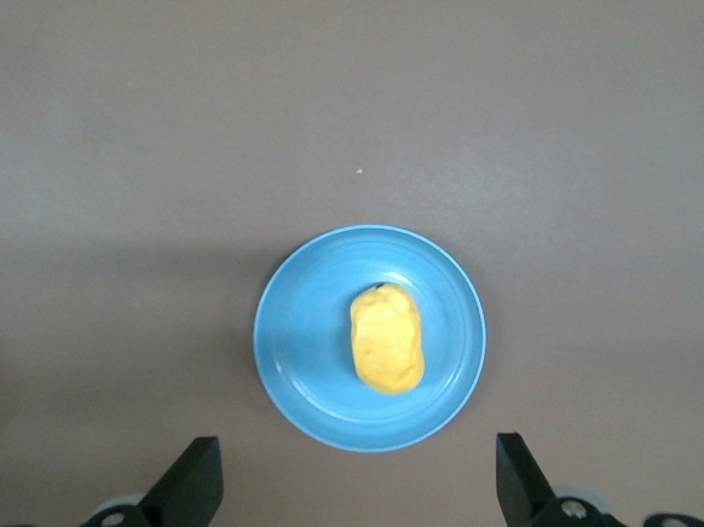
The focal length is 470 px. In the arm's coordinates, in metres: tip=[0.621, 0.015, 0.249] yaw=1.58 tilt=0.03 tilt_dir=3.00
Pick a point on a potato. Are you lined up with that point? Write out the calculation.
Potato: at (387, 337)
Spot straight below the gripper: (372, 327)
Offset right in the picture ≈ 0.012 m
Offset up in the picture ≈ -0.008 m
Picture right, in the arm's axes = (cos(yaw), sin(yaw)) = (cos(1.58), sin(1.58)) = (-0.009, 1.000)
Picture up, in the arm's axes = (-sin(yaw), cos(yaw)) = (-1.000, -0.009)
Move = offset right × picture right + offset up × picture up = 0.012 × (-0.009, 1.000) + (-0.008) × (-1.000, -0.009) = (0.008, 0.012) m
Target = tip + move = (0.621, 0.015) + (0.008, 0.012) = (0.629, 0.027) m
Length of the move = √(0.008² + 0.012²) = 0.014 m
Lined up (within 0.02 m)? 0.014 < 0.02, so yes
